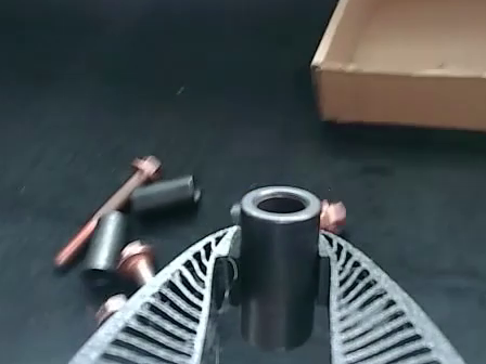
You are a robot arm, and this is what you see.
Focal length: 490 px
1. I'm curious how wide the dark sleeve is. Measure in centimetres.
2.0 centimetres.
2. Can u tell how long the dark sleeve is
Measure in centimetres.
4.1 centimetres.
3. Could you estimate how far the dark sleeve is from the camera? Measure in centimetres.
11.6 centimetres.
